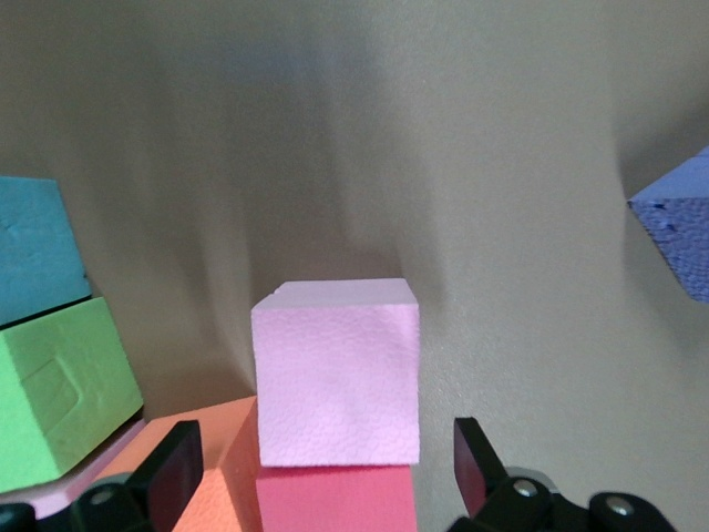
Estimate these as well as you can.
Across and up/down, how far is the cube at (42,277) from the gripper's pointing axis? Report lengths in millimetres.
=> left: 126 / up: 53
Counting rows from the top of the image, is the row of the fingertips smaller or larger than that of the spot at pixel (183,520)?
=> smaller
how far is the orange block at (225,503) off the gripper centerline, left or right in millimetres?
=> left: 39
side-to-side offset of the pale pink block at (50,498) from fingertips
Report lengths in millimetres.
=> left: 105
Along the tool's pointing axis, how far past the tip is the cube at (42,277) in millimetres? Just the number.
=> 29
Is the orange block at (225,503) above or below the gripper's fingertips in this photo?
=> below
